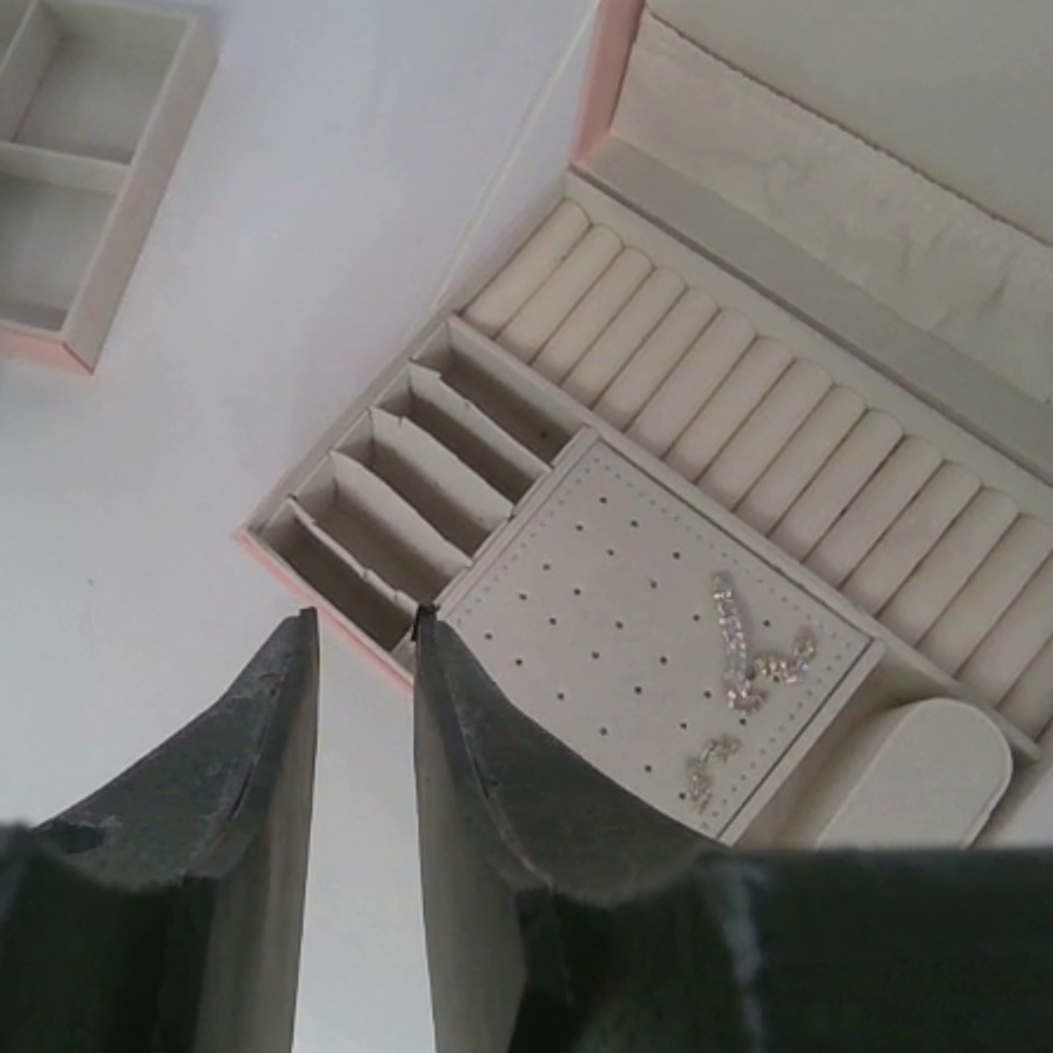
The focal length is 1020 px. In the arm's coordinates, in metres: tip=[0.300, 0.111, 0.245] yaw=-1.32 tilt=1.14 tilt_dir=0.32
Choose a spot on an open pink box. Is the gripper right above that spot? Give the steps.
Open pink box: pixel (875, 403)
Spot straight below the gripper: (476, 718)
Gap right in the picture ≈ 0.133 m
Gap up in the picture ≈ 0.092 m
Picture right, in the arm's axes = (cos(yaw), sin(yaw)) = (cos(-1.32), sin(-1.32)) = (0.248, -0.969)
Picture up, in the arm's axes = (-sin(yaw), cos(yaw)) = (0.969, 0.248)
Move = gap right × picture right + gap up × picture up = 0.133 × (0.248, -0.969) + 0.092 × (0.969, 0.248) = (0.122, -0.106) m
Target = tip + move = (0.300, 0.111) + (0.122, -0.106) = (0.422, 0.005) m
Distance to move = √(0.122² + (-0.106)²) = 0.162 m
Lined up (within 0.02 m)? 0.162 ≥ 0.02, so no
